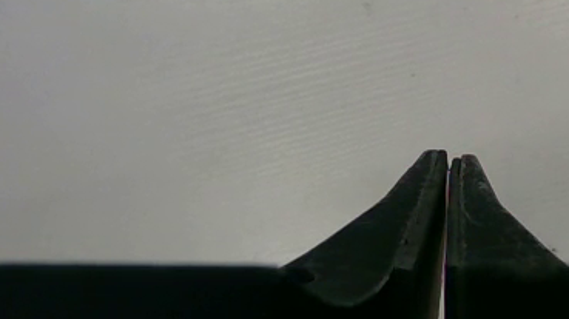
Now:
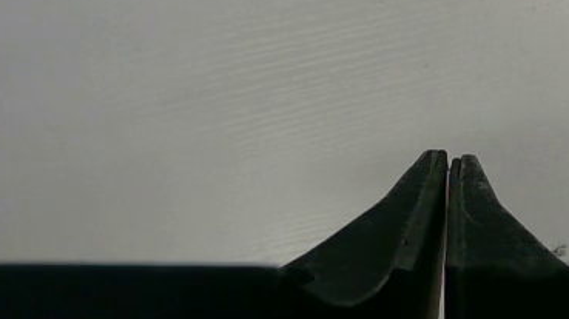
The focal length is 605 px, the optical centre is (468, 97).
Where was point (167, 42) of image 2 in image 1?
[162, 58]
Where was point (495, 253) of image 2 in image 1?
on the gripper
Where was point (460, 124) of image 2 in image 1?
[448, 131]
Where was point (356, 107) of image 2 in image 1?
[347, 116]
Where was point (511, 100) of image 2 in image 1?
[497, 107]
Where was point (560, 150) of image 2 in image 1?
[548, 154]
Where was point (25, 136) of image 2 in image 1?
[26, 152]
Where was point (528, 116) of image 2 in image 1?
[515, 122]
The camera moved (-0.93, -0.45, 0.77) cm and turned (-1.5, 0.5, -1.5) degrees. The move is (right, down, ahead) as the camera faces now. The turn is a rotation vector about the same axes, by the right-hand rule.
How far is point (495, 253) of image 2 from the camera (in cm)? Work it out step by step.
Match in image 1: it moves with the camera, so can't triangulate
Estimated depth ≈ 8.4 cm
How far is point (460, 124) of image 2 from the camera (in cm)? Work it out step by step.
Match in image 1: (448, 131)
Lens distortion: small
Without the rotation = (448, 131) rotated by (1.5, -0.5, 1.5) degrees = (442, 115)
Disparity in x = 442 - 460 = -18 px
Pixels from centre = 442 - 468 = -26 px
Depth = (focal length · move right - pixels from centre · move ahead) / disparity = (605 · (-0.93) - (-26) · 0.77) / (-18) = (-562.65 - (-20.02)) / (-18) = -542.63 / (-18) = 30.1 cm
